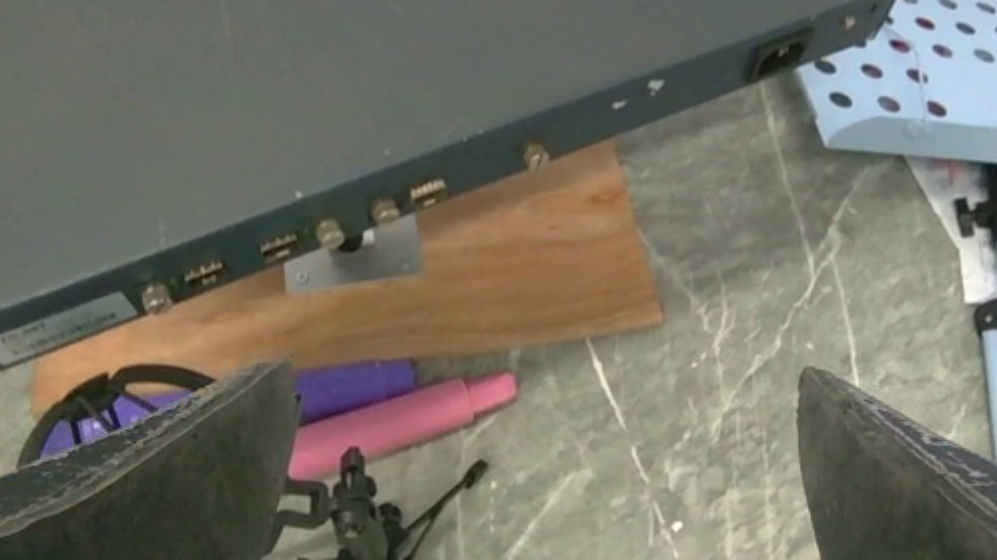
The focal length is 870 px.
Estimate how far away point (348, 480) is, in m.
0.39
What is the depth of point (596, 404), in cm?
62.8
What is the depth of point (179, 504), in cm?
10.5
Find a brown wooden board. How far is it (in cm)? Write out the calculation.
Location: (534, 277)
Endpoints: (34, 405), (636, 233)
Size in pixels = sqrt((636 - 34)**2 + (405 - 233)**2) = 626 px
Actual size ~ 44.2 cm
Distance = focal length * actual size / size in pixels = 870 * 44.2 / 626 = 61.4 cm
